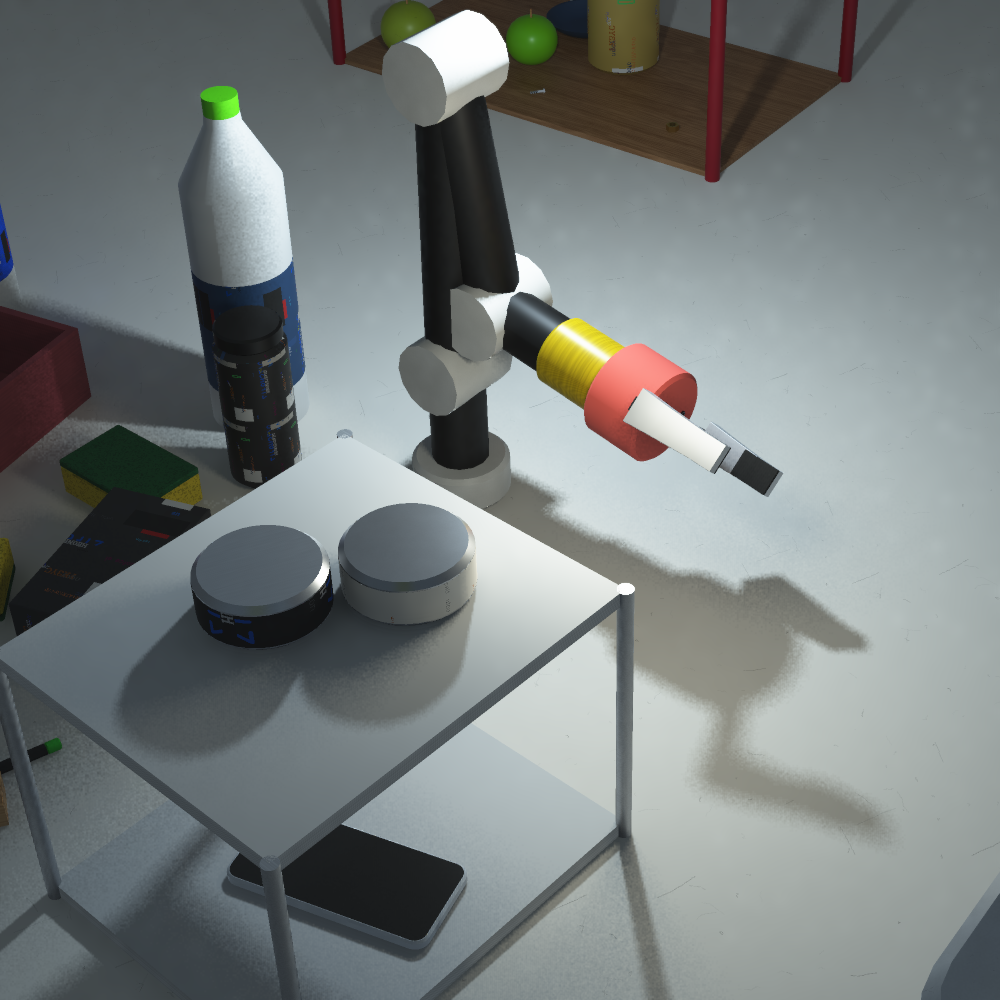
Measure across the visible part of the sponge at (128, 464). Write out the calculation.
Real span ≈ 11.1 cm
Opposite edges: (61, 467), (190, 463)
Span in the image = √((190 - 61)² + (467 - 463)²) = 129 px
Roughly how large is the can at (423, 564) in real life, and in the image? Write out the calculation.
Real span ≈ 8.3 cm
Opposite edges: (339, 564), (476, 564)
Span in the image = 476 - 339 = 137 px
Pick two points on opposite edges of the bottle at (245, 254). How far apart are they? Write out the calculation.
Real span ≈ 8.6 cm
Opposite edges: (190, 261), (291, 249)
Span in the image = √((291 - 190)² + (261 - 249)²) = 102 px
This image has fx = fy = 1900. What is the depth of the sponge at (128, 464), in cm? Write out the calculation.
Depth = focal length × real span / span in the image = 1900 × 11.1 / 129 = 163.5 cm
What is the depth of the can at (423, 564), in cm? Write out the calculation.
Depth = focal length × real span / span in the image = 1900 × 8.3 / 137 = 115.1 cm
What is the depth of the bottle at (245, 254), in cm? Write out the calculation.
Depth = focal length × real span / span in the image = 1900 × 8.6 / 102 = 160.2 cm
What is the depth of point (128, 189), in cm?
207.1
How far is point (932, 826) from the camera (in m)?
1.310
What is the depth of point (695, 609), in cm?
149.6
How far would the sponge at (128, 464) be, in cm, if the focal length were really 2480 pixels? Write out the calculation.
Depth = focal length × real span / span in the image = 2480 × 11.1 / 129 = 213.4 cm
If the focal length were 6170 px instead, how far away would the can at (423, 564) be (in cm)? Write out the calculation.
Depth = focal length × real span / span in the image = 6170 × 8.3 / 137 = 373.8 cm
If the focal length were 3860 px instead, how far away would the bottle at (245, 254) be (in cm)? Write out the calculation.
Depth = focal length × real span / span in the image = 3860 × 8.6 / 102 = 325.5 cm
